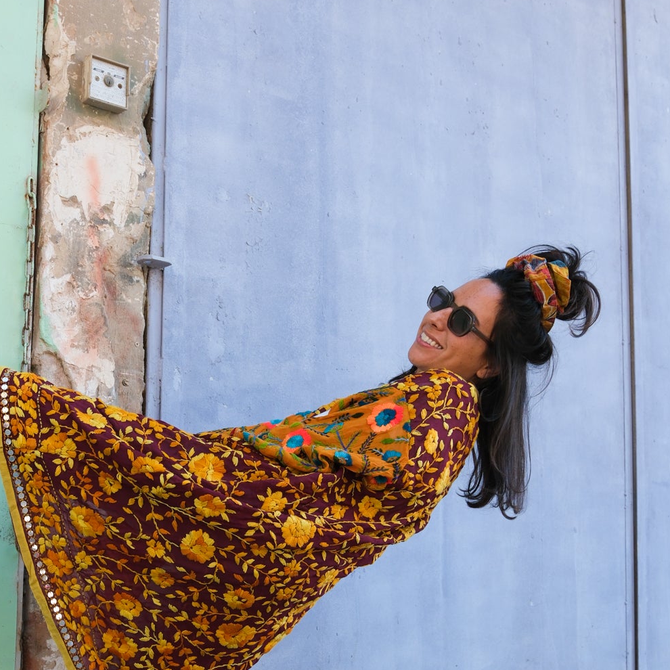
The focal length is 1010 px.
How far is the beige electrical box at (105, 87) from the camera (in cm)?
262.7
